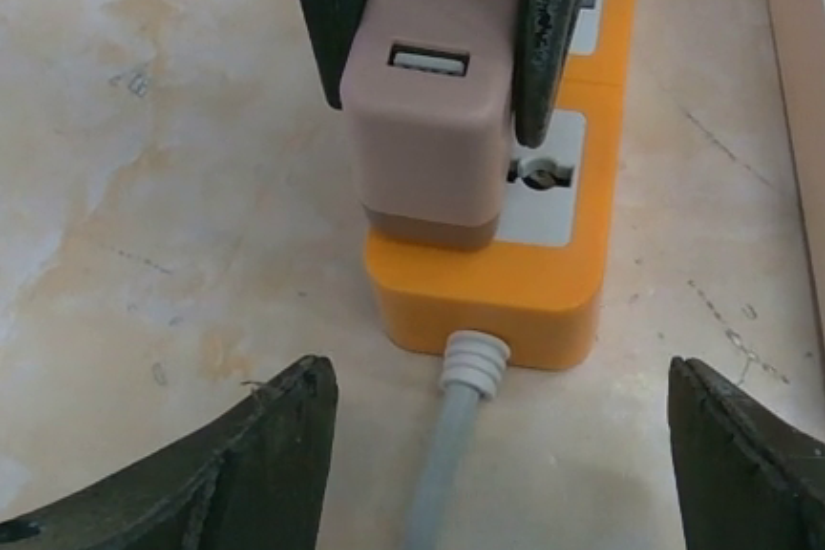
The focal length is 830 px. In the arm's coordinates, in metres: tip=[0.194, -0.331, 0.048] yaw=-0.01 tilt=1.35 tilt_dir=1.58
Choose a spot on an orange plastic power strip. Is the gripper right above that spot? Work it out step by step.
Orange plastic power strip: pixel (510, 291)
Going straight down, the gripper lands at: (511, 437)
Error right in the picture ~ 0.002 m
Error up in the picture ~ 0.020 m
Picture right, in the arm's axes = (cos(yaw), sin(yaw)) = (cos(-0.01), sin(-0.01)) = (1.000, -0.010)
Picture up, in the arm's axes = (-sin(yaw), cos(yaw)) = (0.010, 1.000)
Move = error right * picture right + error up * picture up = 0.002 * (1.000, -0.010) + 0.020 * (0.010, 1.000) = (0.002, 0.020) m
Goal = tip + move = (0.194, -0.331) + (0.002, 0.020) = (0.196, -0.311) m
Distance to move = sqrt(0.002**2 + 0.020**2) = 0.02010 m
Lined up (within 0.02 m)? 0.02010 >= 0.02, so no
